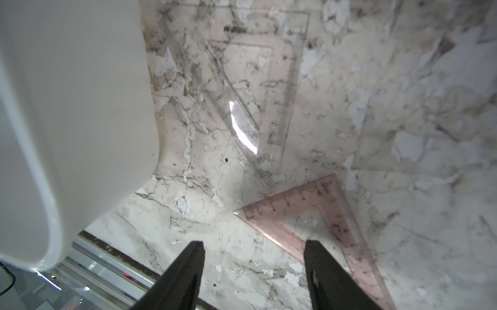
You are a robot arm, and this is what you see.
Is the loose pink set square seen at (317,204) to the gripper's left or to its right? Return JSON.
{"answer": "right"}

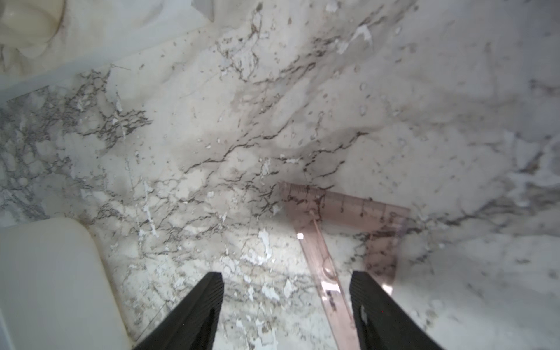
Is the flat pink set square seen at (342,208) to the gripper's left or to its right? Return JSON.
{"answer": "right"}

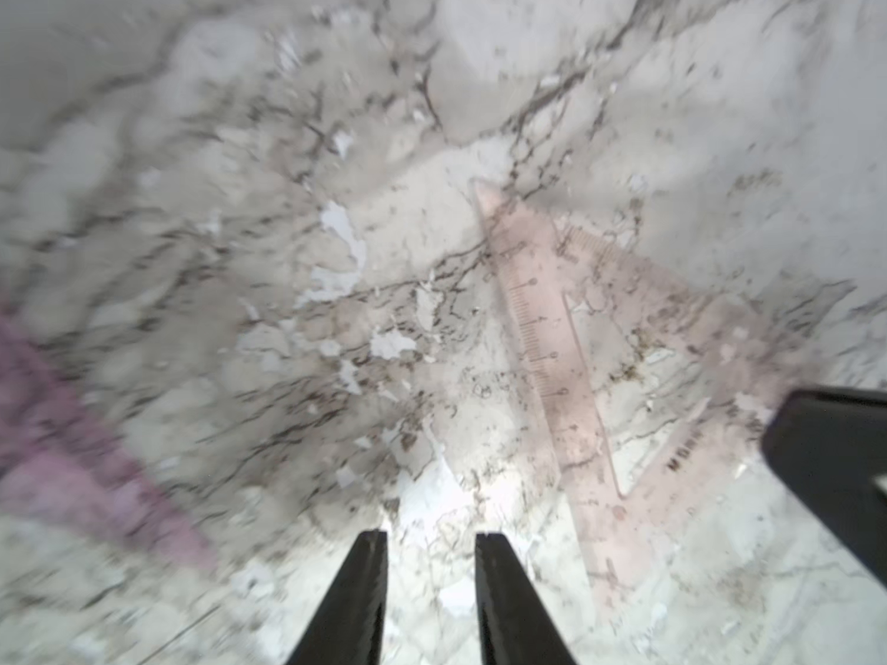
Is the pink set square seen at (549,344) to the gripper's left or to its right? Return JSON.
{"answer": "right"}

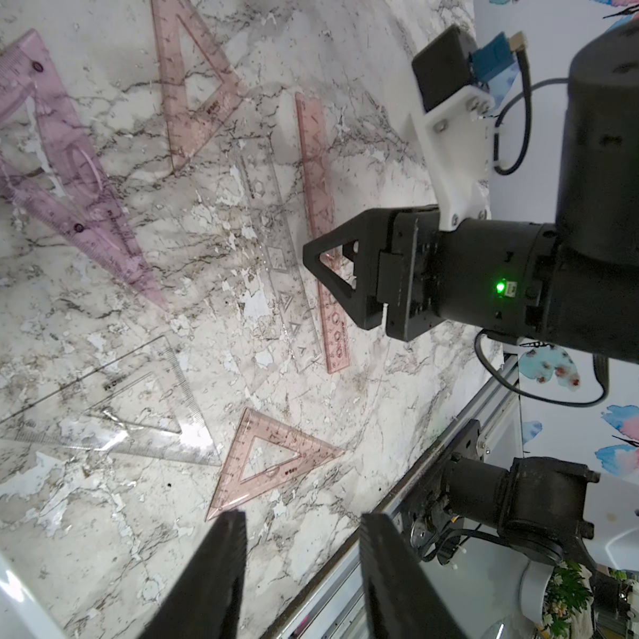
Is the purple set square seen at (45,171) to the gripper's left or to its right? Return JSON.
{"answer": "left"}

